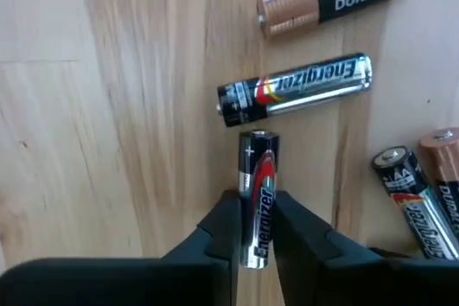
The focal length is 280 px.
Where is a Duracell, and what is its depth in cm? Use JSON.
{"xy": [286, 15], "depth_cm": 7.5}
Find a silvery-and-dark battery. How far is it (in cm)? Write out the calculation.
Location: (396, 167)
Opposite edges: (405, 215), (435, 197)
Apparent size = sqrt((435 - 405)^2 + (215 - 197)^2) = 35 px
Physical size: about 1.1 cm
Distance from the camera = focal length * physical size / apparent size = 280 * 1.1 / 35 = 8.8 cm
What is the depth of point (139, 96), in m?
0.082
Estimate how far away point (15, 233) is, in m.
0.098
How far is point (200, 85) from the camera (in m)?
0.081
